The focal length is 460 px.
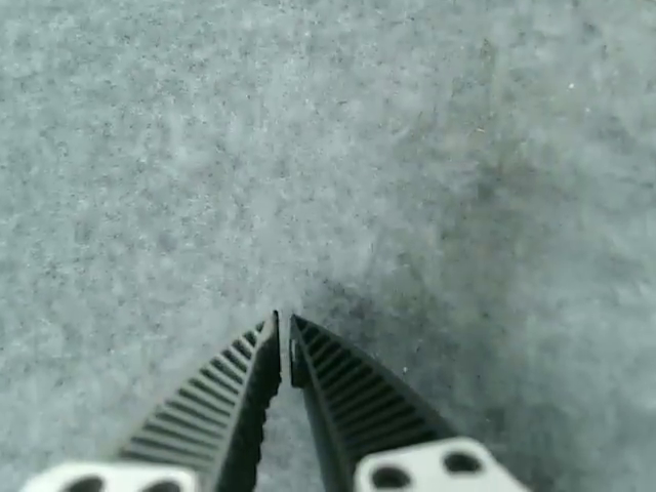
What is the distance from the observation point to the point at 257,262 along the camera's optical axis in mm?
151

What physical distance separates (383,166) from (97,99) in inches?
4.20

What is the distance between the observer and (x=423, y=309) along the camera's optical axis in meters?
0.14

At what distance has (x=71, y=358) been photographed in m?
0.15

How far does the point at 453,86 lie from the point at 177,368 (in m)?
0.13

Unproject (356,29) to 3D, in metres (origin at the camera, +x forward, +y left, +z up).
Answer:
(0.166, -0.011, 0.080)

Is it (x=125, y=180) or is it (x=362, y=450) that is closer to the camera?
(x=362, y=450)

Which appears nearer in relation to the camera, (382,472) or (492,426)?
(382,472)

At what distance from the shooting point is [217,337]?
14.7cm

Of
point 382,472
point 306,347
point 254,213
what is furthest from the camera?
point 254,213

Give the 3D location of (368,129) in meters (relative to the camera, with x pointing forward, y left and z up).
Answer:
(0.158, -0.015, 0.042)

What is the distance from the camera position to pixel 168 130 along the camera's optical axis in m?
0.16

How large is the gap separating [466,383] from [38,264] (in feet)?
0.47

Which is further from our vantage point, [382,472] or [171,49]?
[171,49]

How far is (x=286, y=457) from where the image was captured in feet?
0.45

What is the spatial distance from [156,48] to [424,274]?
127 millimetres

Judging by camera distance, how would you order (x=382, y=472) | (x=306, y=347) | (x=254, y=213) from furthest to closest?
1. (x=254, y=213)
2. (x=306, y=347)
3. (x=382, y=472)

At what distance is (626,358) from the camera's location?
139 millimetres

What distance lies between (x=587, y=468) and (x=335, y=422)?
9.3 centimetres

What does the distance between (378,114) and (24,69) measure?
0.442 ft

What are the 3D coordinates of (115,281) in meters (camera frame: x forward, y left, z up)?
(0.153, 0.069, -0.010)

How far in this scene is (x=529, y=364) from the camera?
0.14m

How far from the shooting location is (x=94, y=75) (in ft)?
0.56
